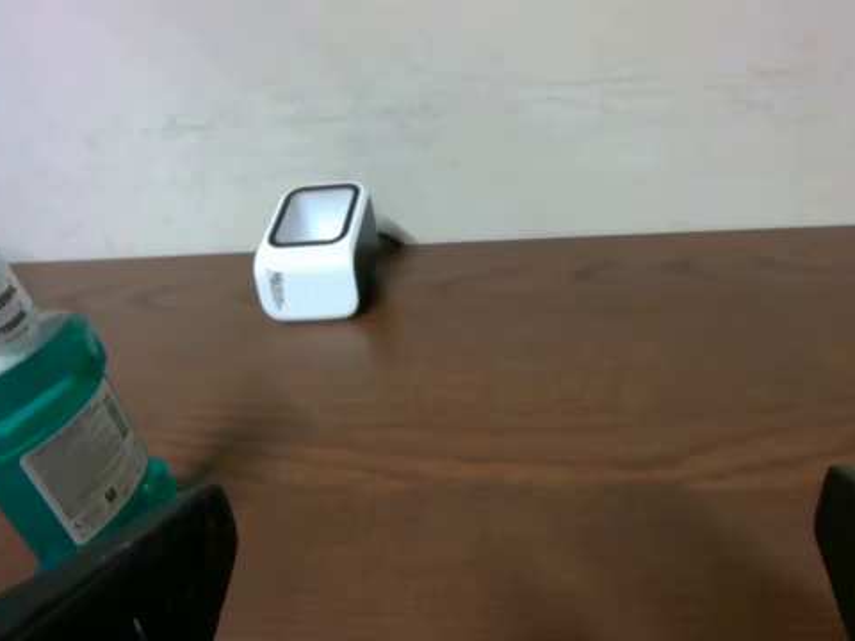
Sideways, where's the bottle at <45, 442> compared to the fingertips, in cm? left 20 centimeters
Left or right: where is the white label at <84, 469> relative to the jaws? left
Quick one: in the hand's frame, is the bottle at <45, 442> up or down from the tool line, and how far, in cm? down 8 centimeters
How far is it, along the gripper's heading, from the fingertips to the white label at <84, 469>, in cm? approximately 14 centimeters
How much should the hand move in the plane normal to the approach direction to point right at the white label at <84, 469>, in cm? left 20 centimeters, down 10 centimeters
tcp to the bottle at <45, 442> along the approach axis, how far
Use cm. approximately 13 centimeters
